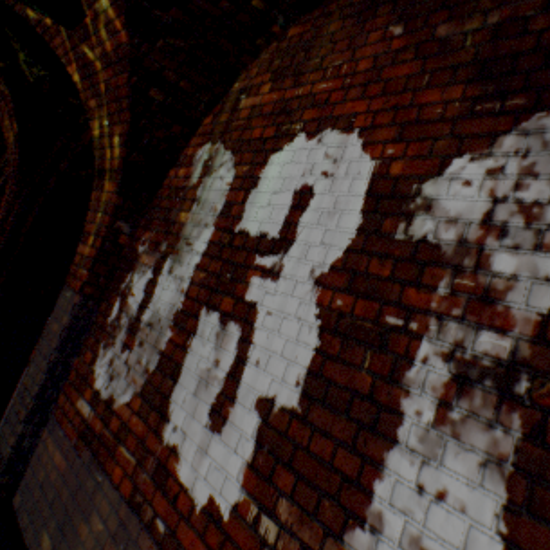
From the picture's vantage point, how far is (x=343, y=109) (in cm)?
305

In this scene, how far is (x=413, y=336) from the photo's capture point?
217 cm

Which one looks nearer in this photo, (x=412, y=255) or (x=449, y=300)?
(x=449, y=300)

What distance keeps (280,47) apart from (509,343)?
9.60 feet

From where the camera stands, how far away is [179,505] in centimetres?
305

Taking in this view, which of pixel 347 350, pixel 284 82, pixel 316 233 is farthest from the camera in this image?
pixel 284 82

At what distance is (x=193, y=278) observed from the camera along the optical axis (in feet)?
12.4

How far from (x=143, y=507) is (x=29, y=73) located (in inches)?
258

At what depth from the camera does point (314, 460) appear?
2398mm

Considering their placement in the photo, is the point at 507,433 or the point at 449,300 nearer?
the point at 507,433

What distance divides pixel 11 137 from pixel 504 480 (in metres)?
9.28

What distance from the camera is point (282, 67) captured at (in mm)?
3843

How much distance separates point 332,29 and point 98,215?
2632 millimetres

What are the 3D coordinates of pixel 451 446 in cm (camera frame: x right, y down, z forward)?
(57, 53, 191)

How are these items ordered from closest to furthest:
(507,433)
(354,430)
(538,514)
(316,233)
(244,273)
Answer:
(538,514) < (507,433) < (354,430) < (316,233) < (244,273)

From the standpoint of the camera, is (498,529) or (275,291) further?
(275,291)

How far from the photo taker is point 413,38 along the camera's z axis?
8.99ft

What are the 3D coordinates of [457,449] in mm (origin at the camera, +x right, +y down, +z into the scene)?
(579, 533, 1895)

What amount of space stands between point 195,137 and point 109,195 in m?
0.87

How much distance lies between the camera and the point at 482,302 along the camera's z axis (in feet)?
6.45

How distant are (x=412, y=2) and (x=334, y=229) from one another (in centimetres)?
132

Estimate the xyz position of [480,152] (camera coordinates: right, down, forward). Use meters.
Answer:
(0.81, -0.48, 2.16)

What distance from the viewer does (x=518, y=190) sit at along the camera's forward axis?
1.97m
